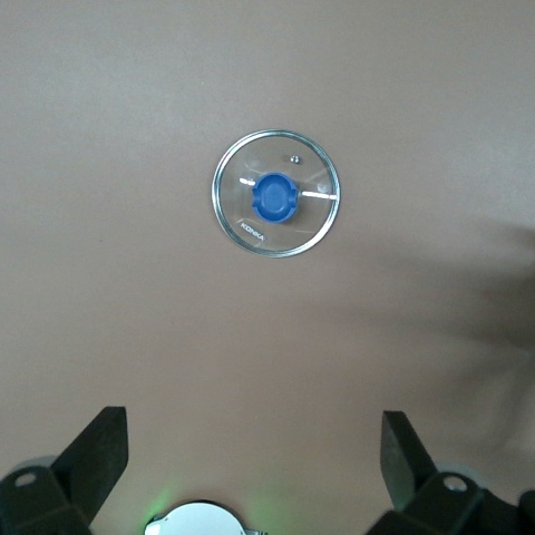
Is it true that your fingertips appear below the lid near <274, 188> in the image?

Yes.

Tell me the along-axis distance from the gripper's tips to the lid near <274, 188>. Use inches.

14.9 in in the pointing direction.

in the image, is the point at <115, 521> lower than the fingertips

Yes.

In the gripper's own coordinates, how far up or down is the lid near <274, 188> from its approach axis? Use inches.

Move the gripper 5.2 in up.

